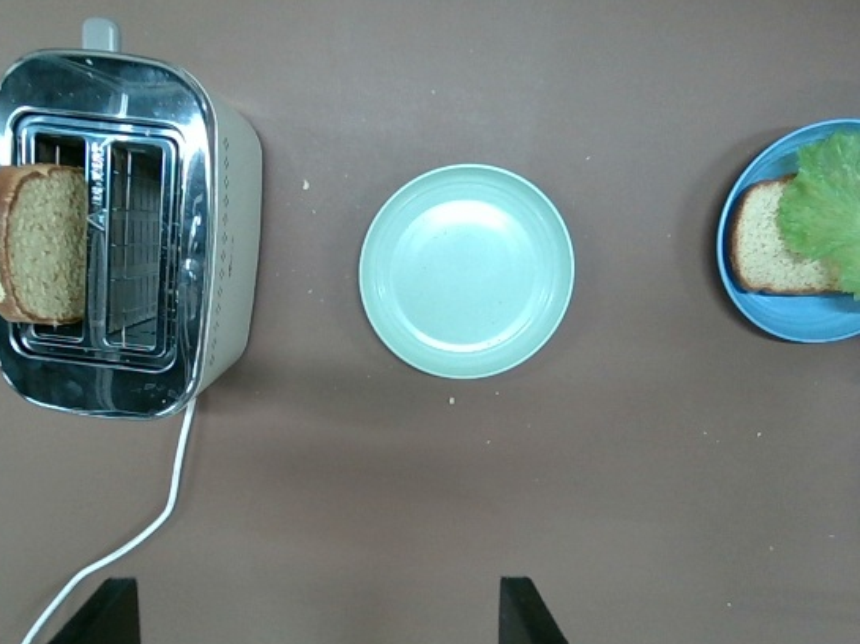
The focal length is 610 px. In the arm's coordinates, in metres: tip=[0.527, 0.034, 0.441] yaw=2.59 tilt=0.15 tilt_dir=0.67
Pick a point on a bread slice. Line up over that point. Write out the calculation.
Bread slice: pixel (33, 237)
Spot straight below the gripper: (372, 321)
Error right in the picture ≈ -0.210 m
Error up in the picture ≈ 0.089 m
Picture right, in the arm's axes = (cos(yaw), sin(yaw)) = (cos(2.59), sin(2.59)) = (-0.852, 0.524)
Picture up, in the arm's axes = (-sin(yaw), cos(yaw)) = (-0.524, -0.852)
Move = error right * picture right + error up * picture up = -0.210 * (-0.852, 0.524) + 0.089 * (-0.524, -0.852) = (0.132, -0.186) m
Goal = tip + move = (0.527, 0.034) + (0.132, -0.186) = (0.659, -0.152) m
Length of the move = sqrt(0.132^2 + (-0.186)^2) = 0.228 m
Lined up already (within 0.02 m)? 0.228 >= 0.02, so no
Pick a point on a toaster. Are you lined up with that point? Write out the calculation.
Toaster: pixel (168, 155)
Spot straight below the gripper: (372, 321)
Error right in the picture ≈ -0.127 m
Error up in the picture ≈ 0.139 m
Picture right, in the arm's axes = (cos(yaw), sin(yaw)) = (cos(2.59), sin(2.59)) = (-0.852, 0.524)
Picture up, in the arm's axes = (-sin(yaw), cos(yaw)) = (-0.524, -0.852)
Move = error right * picture right + error up * picture up = -0.127 * (-0.852, 0.524) + 0.139 * (-0.524, -0.852) = (0.035, -0.185) m
Goal = tip + move = (0.527, 0.034) + (0.035, -0.185) = (0.562, -0.151) m
Length of the move = sqrt(0.035^2 + (-0.185)^2) = 0.188 m
Lined up (within 0.02 m)? 0.188 >= 0.02, so no
